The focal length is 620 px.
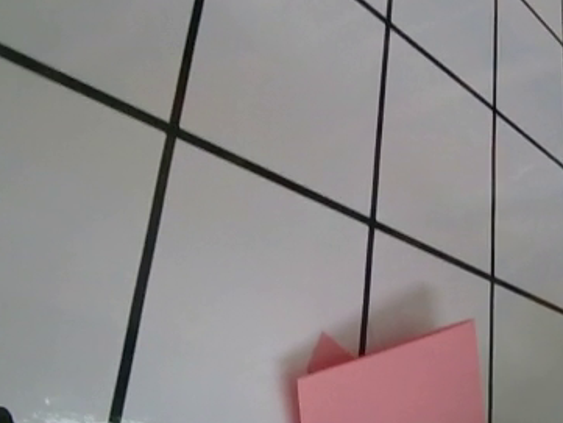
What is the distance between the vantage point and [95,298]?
0.560 ft

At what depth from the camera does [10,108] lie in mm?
163

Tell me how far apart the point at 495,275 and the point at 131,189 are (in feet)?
0.698

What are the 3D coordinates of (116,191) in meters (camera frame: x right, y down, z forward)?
(-0.048, -0.006, 0.180)

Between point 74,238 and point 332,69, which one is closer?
point 74,238

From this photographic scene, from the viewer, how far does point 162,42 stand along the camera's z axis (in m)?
0.199

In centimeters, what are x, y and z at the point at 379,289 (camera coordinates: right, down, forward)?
(4.1, 3.2, 25.4)

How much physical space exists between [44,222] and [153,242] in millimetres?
33

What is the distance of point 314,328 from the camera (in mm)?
225

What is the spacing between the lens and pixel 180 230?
0.632 ft

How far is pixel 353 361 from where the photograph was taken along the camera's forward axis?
22.9 centimetres

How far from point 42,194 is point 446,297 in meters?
0.191

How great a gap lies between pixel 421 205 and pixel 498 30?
0.153 m

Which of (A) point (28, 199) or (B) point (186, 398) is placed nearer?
(A) point (28, 199)

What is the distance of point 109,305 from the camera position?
173mm

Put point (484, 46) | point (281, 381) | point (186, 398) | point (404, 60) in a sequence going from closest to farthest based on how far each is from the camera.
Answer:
point (186, 398)
point (281, 381)
point (404, 60)
point (484, 46)

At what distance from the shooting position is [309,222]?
0.232 metres

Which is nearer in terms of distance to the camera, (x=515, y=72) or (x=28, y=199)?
(x=28, y=199)

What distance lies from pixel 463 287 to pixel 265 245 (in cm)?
12.9

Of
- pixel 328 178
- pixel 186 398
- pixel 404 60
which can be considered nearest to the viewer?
pixel 186 398

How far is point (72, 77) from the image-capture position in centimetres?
17.6

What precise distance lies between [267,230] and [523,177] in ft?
0.692

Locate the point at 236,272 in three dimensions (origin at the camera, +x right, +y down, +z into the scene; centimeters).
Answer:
(-1.5, 2.0, 20.5)
